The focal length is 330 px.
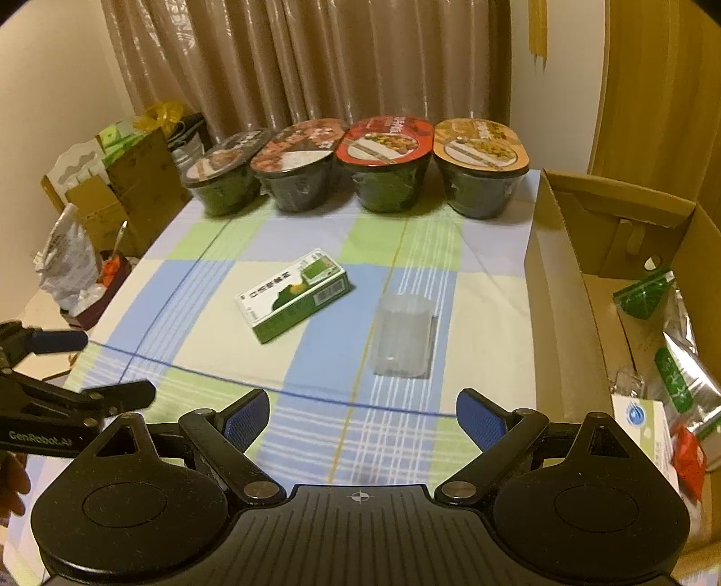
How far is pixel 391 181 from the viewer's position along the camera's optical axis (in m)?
0.402

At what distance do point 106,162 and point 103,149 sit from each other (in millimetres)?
352

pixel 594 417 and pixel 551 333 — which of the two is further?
pixel 551 333

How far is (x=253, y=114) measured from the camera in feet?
4.108

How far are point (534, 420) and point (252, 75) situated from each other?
155.5cm

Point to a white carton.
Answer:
(642, 428)

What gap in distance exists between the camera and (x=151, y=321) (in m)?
0.385

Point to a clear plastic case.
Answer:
(403, 335)

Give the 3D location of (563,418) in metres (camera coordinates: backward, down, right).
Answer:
(-0.179, 0.068, 0.131)

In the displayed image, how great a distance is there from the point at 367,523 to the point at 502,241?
40.5 cm

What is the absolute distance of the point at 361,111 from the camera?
123.9 cm

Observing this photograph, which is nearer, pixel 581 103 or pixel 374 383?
pixel 374 383

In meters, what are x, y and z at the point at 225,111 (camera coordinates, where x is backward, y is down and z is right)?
(-1.282, -0.933, -0.623)

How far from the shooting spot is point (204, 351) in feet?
1.122

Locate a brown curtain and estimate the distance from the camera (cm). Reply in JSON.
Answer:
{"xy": [316, 59], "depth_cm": 106.6}

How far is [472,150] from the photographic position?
38.5cm

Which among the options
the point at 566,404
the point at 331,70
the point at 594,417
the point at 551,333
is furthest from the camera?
the point at 331,70

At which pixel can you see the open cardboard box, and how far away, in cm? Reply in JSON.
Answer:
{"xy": [563, 289], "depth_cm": 20.7}

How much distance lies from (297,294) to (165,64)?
166.8 cm

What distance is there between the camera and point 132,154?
884 millimetres

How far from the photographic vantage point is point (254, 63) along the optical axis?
41.37 inches
